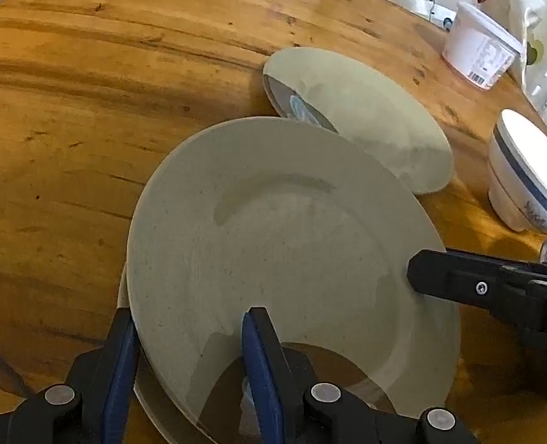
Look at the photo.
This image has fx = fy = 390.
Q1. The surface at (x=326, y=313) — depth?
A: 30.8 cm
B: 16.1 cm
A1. B

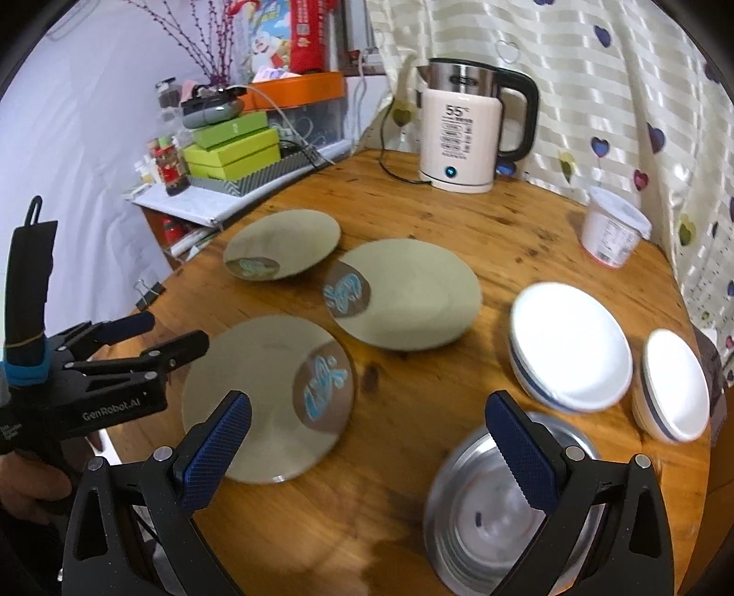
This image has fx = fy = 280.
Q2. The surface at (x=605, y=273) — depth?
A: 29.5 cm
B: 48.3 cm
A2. A

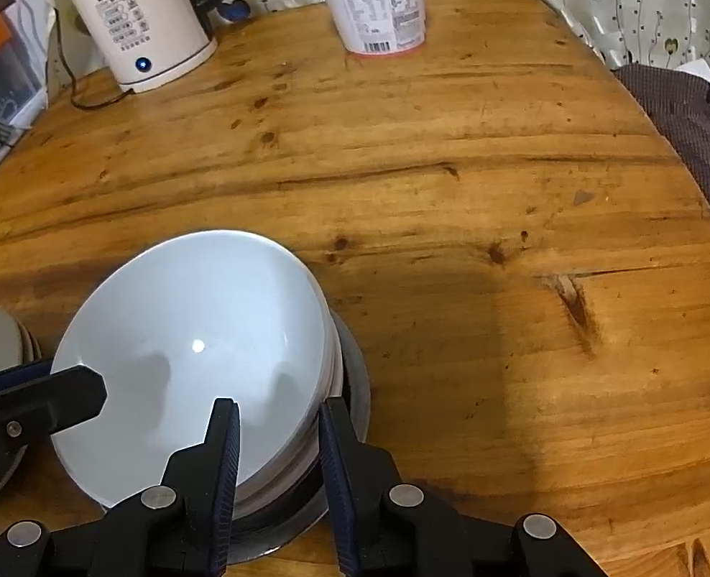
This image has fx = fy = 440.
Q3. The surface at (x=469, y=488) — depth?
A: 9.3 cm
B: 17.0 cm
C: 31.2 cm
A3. B

